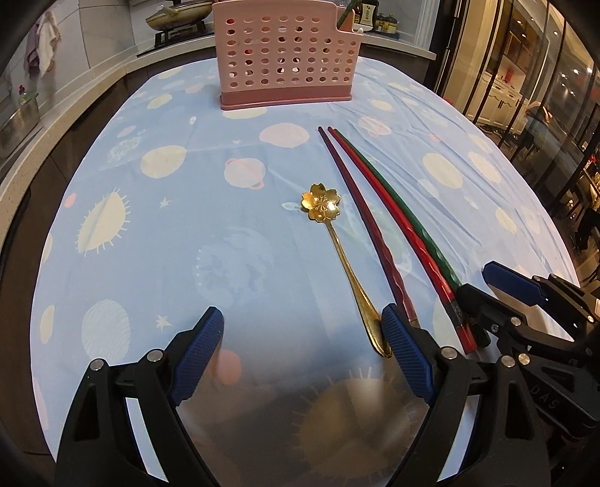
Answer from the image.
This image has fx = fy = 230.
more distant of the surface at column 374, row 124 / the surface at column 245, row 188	The surface at column 374, row 124.
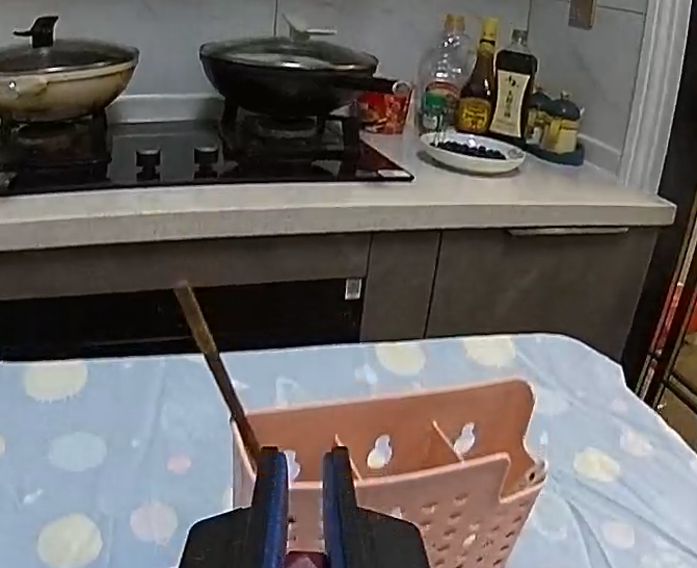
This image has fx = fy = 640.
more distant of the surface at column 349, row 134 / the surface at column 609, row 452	The surface at column 349, row 134.
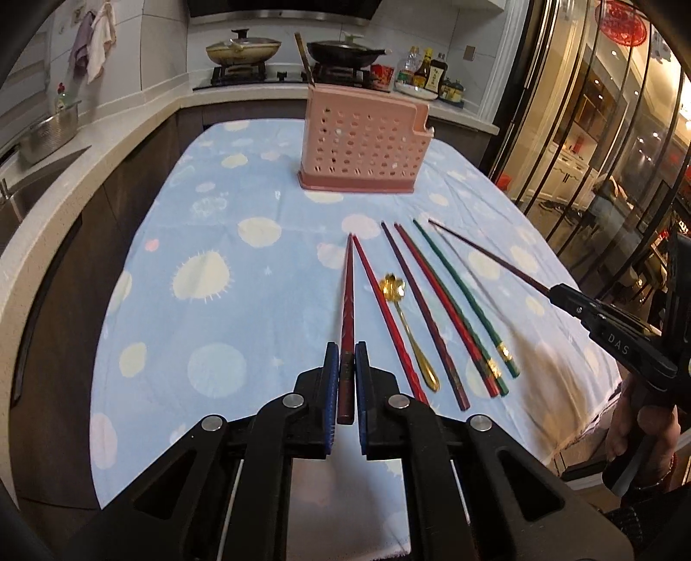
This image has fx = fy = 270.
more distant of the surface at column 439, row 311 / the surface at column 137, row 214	The surface at column 137, row 214.
